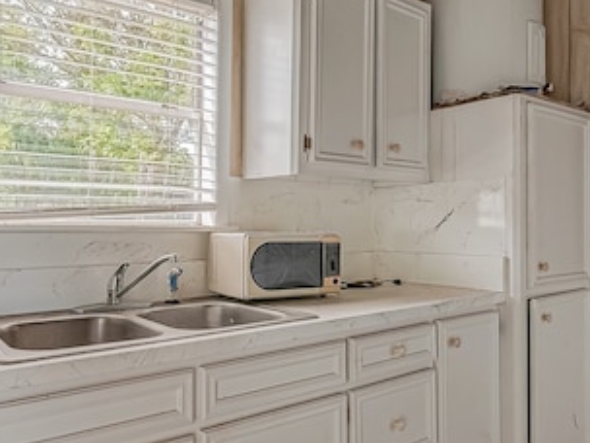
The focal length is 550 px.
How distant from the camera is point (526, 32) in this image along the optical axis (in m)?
2.57

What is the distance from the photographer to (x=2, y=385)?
1.03m

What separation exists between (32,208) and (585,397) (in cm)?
250

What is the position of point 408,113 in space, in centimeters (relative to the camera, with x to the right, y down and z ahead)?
(47, -46, 243)

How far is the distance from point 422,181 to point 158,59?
1.25m

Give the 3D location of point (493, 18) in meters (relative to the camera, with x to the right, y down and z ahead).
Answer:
(0.86, -0.89, 2.53)

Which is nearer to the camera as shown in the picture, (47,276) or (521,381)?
(47,276)

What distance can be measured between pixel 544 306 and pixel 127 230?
5.64 ft

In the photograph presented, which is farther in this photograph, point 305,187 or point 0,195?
point 305,187

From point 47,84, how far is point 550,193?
203 cm

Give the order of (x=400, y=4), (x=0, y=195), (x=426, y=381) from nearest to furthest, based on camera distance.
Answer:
(x=0, y=195) → (x=426, y=381) → (x=400, y=4)

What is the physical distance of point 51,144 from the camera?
1786mm

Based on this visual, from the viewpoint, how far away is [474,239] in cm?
239

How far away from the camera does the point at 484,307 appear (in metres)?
2.21

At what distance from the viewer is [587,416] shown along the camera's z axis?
8.69ft

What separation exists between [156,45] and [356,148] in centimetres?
87

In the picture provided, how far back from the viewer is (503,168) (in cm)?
229

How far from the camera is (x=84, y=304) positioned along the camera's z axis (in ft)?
5.91

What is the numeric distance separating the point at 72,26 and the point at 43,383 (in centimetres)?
128

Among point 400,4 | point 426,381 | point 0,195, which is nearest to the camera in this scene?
point 0,195

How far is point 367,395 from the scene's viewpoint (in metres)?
1.77

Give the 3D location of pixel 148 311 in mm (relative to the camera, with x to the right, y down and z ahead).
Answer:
(-498, 303, 1799)

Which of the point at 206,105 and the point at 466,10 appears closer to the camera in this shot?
the point at 206,105
